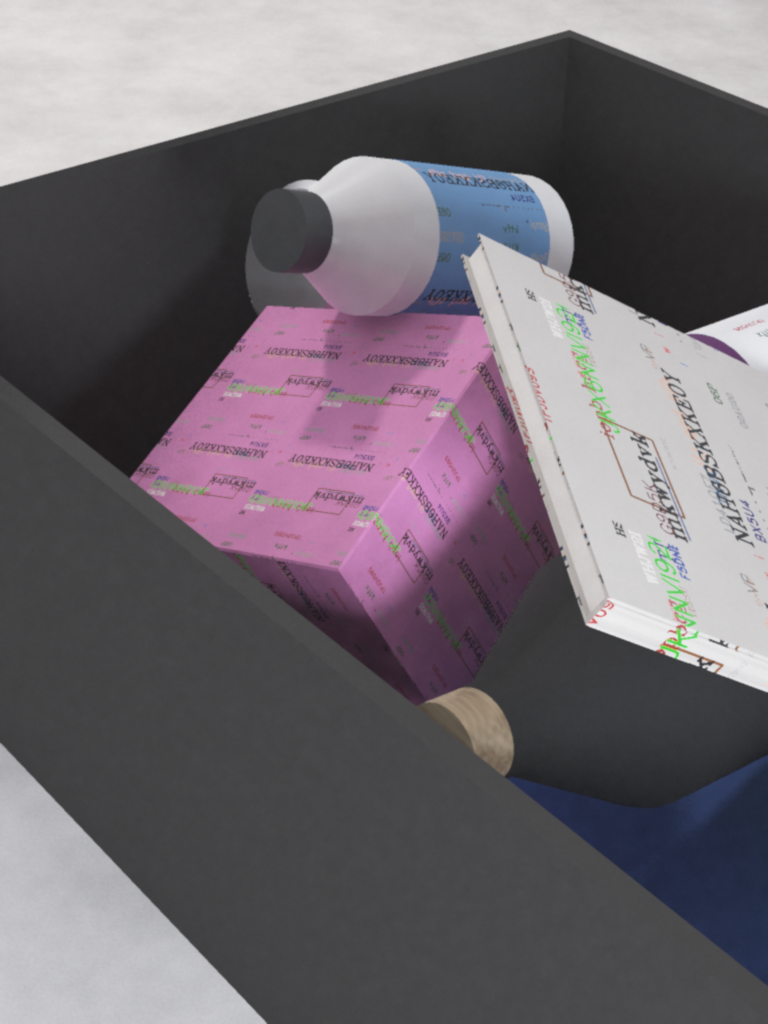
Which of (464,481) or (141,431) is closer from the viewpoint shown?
(464,481)

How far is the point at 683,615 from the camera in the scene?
17.63 inches

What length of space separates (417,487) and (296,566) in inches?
1.98

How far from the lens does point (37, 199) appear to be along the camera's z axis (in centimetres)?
72.1

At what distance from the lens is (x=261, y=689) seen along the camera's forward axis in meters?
0.507

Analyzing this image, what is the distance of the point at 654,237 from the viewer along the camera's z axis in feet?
2.887

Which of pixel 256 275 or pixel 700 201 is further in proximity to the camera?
pixel 700 201

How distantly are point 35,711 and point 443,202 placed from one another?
24.0 centimetres

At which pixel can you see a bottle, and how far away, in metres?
[406,233], 0.654 metres

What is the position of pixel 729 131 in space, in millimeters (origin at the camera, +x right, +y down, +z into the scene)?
(158, -174, 819)

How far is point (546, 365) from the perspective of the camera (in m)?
0.504

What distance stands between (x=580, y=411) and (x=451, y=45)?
0.919 m

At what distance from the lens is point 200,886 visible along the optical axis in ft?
1.936

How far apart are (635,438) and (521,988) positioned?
0.154 metres

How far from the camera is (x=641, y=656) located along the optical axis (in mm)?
546

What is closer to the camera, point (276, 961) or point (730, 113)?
point (276, 961)

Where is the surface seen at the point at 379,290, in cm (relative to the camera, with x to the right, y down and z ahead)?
(-0.2, -8.2, 66.3)

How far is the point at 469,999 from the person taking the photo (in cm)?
47.5
